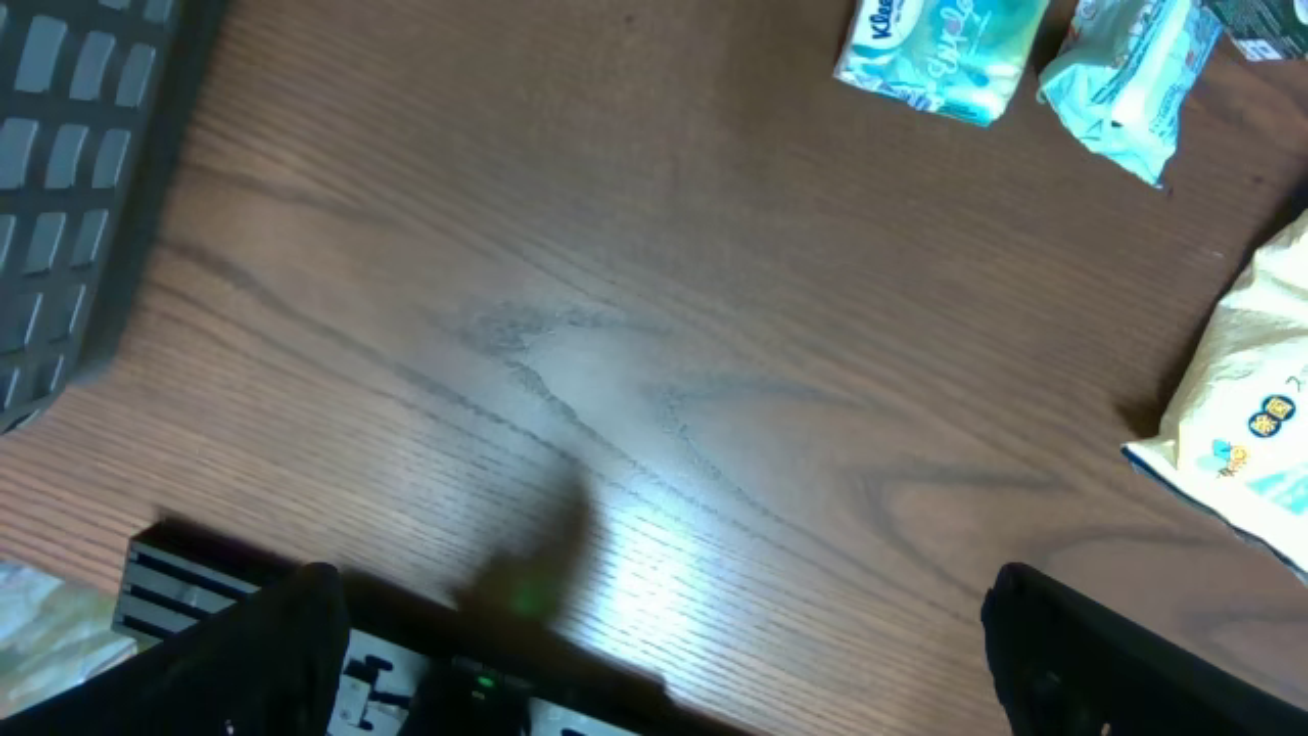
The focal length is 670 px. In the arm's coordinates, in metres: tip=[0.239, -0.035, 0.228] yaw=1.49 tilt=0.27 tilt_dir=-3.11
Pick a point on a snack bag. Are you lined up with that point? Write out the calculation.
Snack bag: pixel (1118, 78)
Where the gripper would land: (669, 345)
Error right in the image ≈ 0.175 m
Error up in the image ≈ 0.118 m
Image right, in the arm's axes = (cos(yaw), sin(yaw)) = (cos(1.49), sin(1.49)) = (0.081, 0.997)
Image up, in the arm's axes = (-sin(yaw), cos(yaw)) = (-0.997, 0.081)
Move = error right * image right + error up * image up = 0.175 * (0.081, 0.997) + 0.118 * (-0.997, 0.081) = (-0.103, 0.184) m
Goal = tip + move = (0.239, -0.035) + (-0.103, 0.184) = (0.136, 0.149) m
Length of the move = sqrt((-0.103)^2 + 0.184^2) = 0.211 m
Lined up (within 0.02 m)? 0.211 >= 0.02, so no
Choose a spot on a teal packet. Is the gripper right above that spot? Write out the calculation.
Teal packet: pixel (937, 52)
Where the gripper would land: (669, 345)
Error right in the image ≈ 0.107 m
Error up in the image ≈ 0.129 m
Image right, in the arm's axes = (cos(yaw), sin(yaw)) = (cos(1.49), sin(1.49)) = (0.081, 0.997)
Image up, in the arm's axes = (-sin(yaw), cos(yaw)) = (-0.997, 0.081)
Move = error right * image right + error up * image up = 0.107 * (0.081, 0.997) + 0.129 * (-0.997, 0.081) = (-0.120, 0.117) m
Goal = tip + move = (0.239, -0.035) + (-0.120, 0.117) = (0.119, 0.082) m
Length of the move = sqrt((-0.120)^2 + 0.117^2) = 0.168 m
Lined up (within 0.02 m)? 0.168 >= 0.02, so no
